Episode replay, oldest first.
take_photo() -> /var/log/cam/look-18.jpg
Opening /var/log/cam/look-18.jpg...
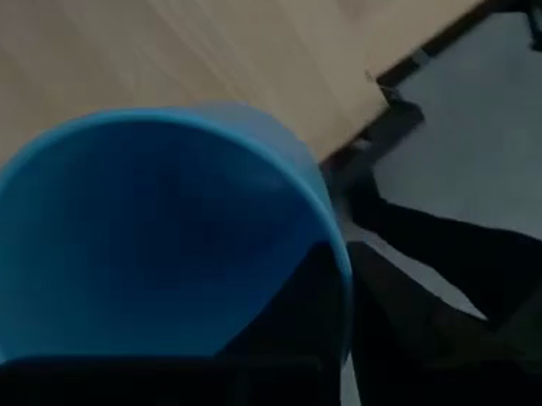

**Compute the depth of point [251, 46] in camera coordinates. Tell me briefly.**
0.258 metres.

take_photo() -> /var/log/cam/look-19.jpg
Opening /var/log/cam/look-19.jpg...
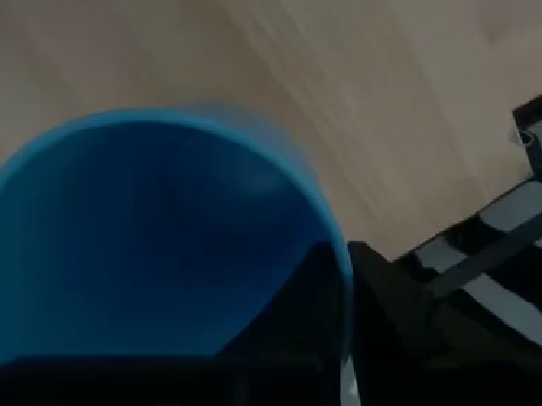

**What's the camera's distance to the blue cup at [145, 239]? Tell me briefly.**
About 0.154 metres.

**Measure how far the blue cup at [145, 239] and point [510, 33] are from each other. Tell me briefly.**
~0.329 metres

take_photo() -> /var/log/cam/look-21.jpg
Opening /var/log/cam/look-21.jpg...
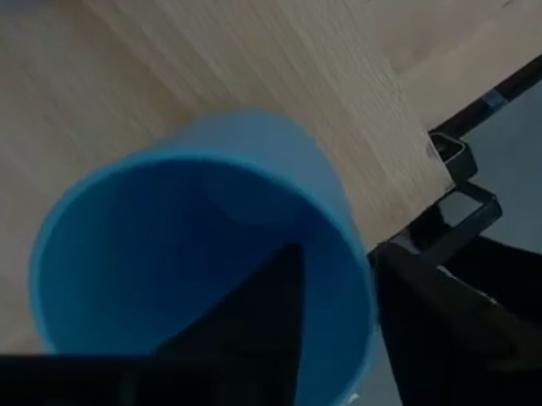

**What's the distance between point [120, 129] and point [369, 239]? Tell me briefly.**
~0.134 metres

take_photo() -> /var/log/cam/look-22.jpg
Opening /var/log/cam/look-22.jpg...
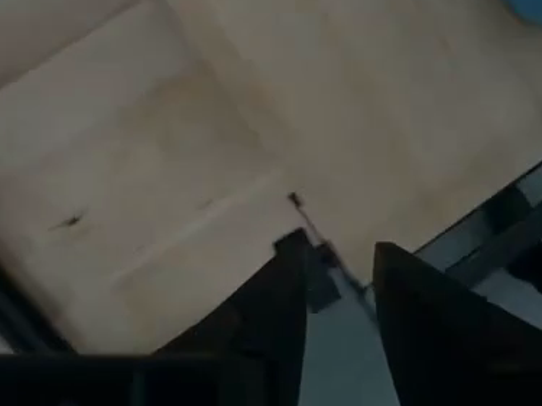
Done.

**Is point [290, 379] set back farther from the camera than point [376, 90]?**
no

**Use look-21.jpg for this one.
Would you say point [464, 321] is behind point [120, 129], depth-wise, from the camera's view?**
no

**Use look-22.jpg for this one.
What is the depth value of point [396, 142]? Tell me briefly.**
0.180 metres.

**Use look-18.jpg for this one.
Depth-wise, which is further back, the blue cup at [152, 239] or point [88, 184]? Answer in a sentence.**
That would be the blue cup at [152, 239].

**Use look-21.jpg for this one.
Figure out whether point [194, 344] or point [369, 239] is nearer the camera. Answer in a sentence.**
Point [194, 344] is nearer.

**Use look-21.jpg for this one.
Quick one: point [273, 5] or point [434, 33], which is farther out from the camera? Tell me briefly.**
point [434, 33]

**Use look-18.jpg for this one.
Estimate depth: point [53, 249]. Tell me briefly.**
Estimated at 0.119 metres.

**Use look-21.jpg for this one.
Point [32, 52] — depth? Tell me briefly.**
Somewhere near 0.180 metres.

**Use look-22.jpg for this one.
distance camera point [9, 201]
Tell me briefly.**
Looks like 0.312 metres.

